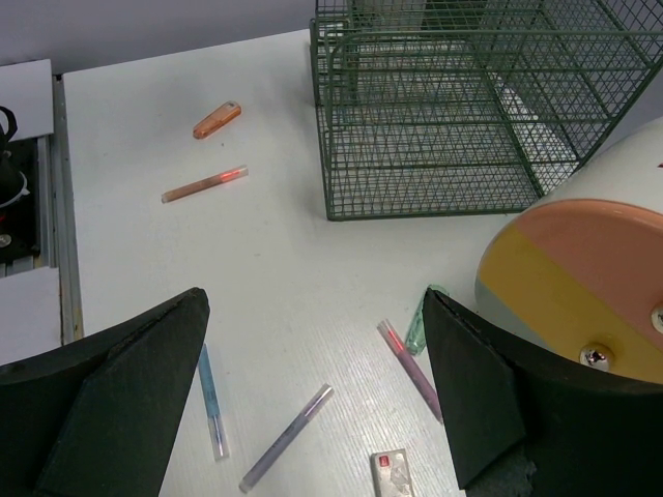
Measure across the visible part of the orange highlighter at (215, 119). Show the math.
Actual size: about 8.5 cm
Endpoints: (194, 135), (238, 104)
Apparent size = sqrt((238 - 194)^2 + (135 - 104)^2) = 54 px
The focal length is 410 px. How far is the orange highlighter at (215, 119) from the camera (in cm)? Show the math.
Depth = focal length * actual size / apparent size = 410 * 8.5 / 54 = 64.5 cm
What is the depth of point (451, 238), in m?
0.519
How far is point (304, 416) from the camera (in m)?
0.394
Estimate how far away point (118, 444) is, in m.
0.089
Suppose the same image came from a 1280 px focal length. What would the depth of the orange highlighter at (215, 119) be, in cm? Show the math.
Depth = focal length * actual size / apparent size = 1280 * 8.5 / 54 = 201.5 cm
